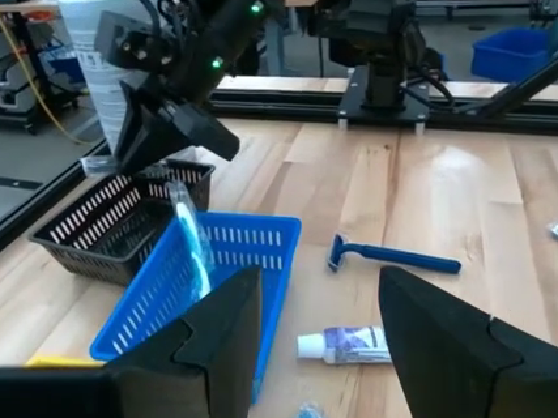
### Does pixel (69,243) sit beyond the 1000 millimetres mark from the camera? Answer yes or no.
No.

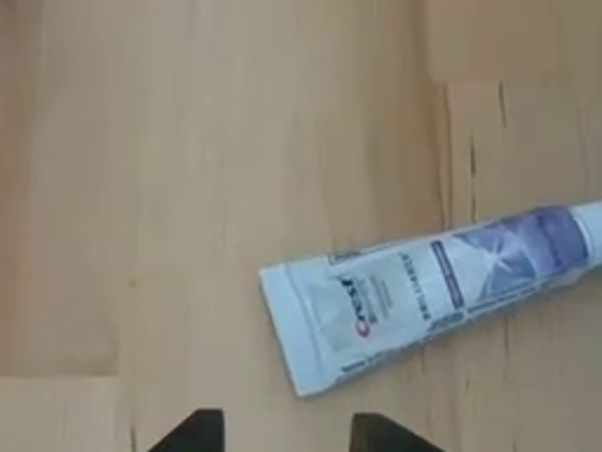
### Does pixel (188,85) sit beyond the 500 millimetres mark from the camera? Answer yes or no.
No.

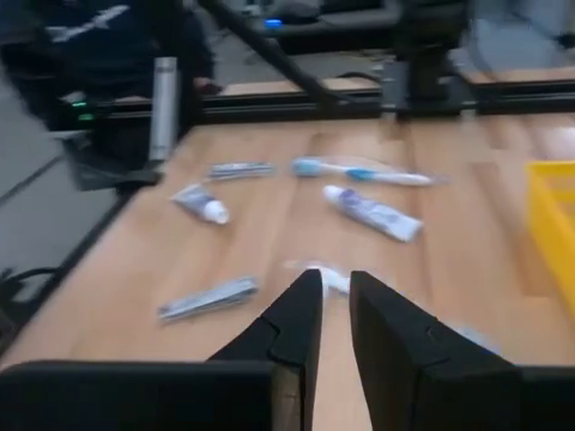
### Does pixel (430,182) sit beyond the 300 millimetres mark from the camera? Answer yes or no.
Yes.

